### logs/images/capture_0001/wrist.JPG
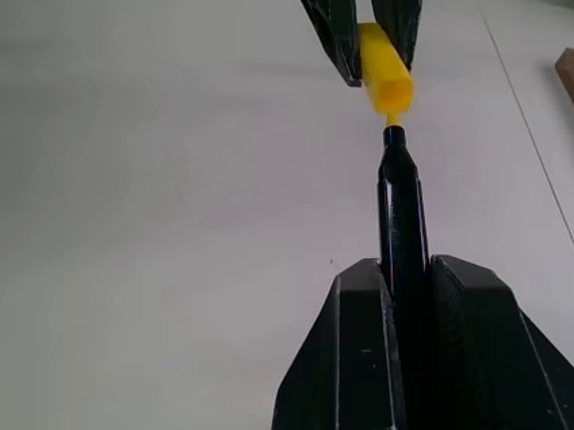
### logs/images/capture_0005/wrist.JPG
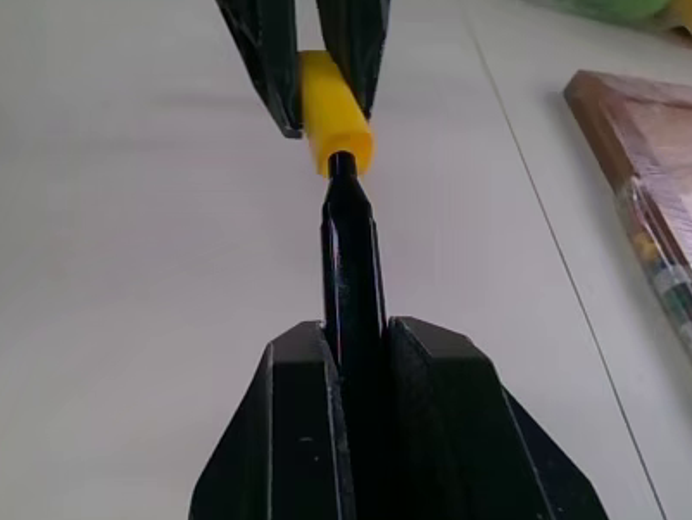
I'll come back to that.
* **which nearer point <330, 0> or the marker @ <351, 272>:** the marker @ <351, 272>
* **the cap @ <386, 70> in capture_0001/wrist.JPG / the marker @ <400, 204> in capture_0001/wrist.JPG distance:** 5 cm
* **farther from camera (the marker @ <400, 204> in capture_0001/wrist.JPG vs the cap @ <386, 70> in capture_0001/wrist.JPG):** the cap
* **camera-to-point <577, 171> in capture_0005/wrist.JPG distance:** 38 cm
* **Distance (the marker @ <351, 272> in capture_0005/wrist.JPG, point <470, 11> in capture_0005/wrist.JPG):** 41 cm
